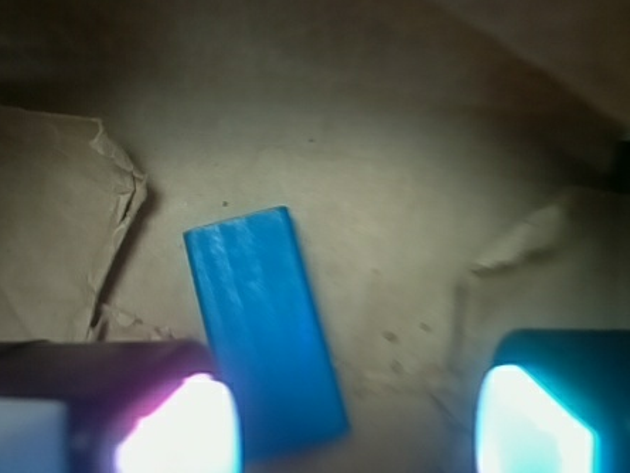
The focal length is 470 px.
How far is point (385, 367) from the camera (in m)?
0.132
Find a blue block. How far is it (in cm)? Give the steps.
Position in the image: (265, 334)
Endpoints: (233, 220), (298, 449)
Apparent size = sqrt((298 - 233)^2 + (449 - 220)^2) = 238 px
Physical size: about 6.1 cm
Distance from the camera = focal length * physical size / apparent size = 470 * 6.1 / 238 = 12.0 cm
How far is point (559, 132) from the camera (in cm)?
14.0
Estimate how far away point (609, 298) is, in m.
0.134
